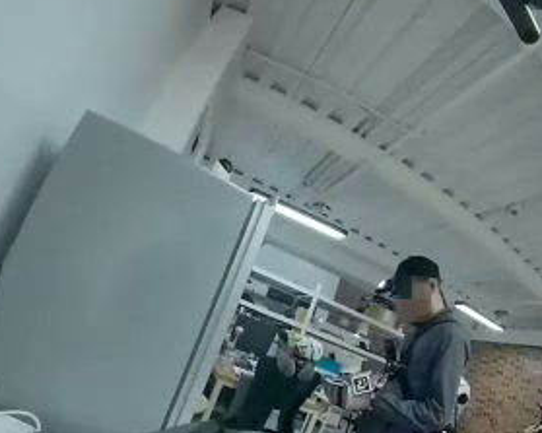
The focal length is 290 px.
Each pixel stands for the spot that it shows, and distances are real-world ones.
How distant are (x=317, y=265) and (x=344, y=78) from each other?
2622 millimetres

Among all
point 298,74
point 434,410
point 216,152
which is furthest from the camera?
point 216,152

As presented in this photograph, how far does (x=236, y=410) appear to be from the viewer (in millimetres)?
1903

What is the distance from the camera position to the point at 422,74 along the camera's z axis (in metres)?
1.80

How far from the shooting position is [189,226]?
70.4 cm

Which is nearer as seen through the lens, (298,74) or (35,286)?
(35,286)

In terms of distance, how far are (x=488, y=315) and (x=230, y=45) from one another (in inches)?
176.90

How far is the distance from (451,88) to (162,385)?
2.24 metres

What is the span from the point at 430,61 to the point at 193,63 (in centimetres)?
138.8

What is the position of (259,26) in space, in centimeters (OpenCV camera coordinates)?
(-4.3, -127.4, 187.5)

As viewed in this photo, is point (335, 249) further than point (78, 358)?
Yes

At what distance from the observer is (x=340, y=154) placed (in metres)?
2.50

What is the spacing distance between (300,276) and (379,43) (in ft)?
9.73

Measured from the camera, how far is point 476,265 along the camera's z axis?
11.345 feet

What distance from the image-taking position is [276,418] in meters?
1.86

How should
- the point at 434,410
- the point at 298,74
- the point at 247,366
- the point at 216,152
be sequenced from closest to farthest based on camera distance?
the point at 434,410 < the point at 298,74 < the point at 247,366 < the point at 216,152

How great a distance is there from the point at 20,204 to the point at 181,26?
1148 mm

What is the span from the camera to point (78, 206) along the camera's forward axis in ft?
1.94

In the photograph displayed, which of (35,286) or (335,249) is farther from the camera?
(335,249)

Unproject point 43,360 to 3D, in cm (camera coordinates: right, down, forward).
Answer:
(-50.1, 30.5, 48.0)

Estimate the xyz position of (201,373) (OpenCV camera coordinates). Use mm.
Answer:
(-162, 377, 627)

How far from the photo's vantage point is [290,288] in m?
3.38

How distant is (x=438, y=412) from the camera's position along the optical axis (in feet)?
2.69
